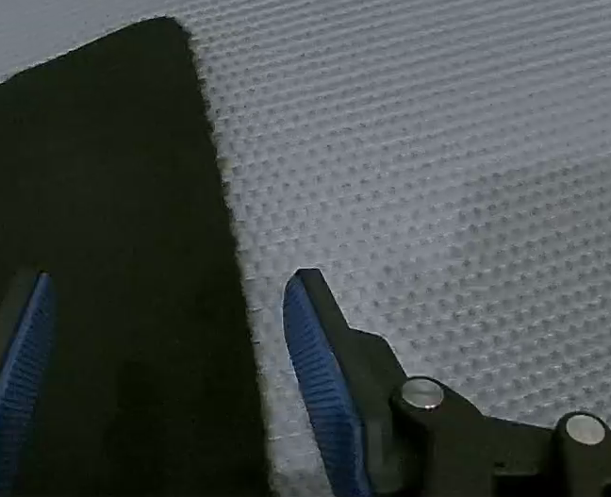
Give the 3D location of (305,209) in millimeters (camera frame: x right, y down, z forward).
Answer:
(0, -13, 197)

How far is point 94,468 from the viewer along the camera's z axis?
15.8cm

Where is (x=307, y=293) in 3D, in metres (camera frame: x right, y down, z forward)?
(0.001, 0.009, 0.113)

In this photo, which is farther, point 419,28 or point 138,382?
point 419,28

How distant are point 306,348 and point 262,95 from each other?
128 mm

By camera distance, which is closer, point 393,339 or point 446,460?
point 446,460

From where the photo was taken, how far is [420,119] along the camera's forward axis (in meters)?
0.203

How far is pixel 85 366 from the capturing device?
0.559 feet

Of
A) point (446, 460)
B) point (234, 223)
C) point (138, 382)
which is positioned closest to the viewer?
point (446, 460)

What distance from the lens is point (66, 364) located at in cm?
17.1

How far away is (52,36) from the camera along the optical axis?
0.767 feet

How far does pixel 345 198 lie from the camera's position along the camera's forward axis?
0.196 m

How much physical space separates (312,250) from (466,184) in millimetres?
57

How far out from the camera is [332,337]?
10.1 cm

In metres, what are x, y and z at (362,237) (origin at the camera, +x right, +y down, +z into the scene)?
(0.019, -0.003, 0.191)

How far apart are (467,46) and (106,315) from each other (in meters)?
0.164

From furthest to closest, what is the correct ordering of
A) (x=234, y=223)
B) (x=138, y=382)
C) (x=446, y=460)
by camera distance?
(x=234, y=223) → (x=138, y=382) → (x=446, y=460)

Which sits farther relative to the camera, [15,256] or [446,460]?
[15,256]

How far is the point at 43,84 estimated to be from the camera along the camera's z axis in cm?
20.7

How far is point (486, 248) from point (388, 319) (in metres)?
0.039

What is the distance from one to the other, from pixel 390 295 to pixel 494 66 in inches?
3.78

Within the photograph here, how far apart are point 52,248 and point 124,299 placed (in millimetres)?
34

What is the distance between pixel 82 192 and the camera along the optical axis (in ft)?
0.629
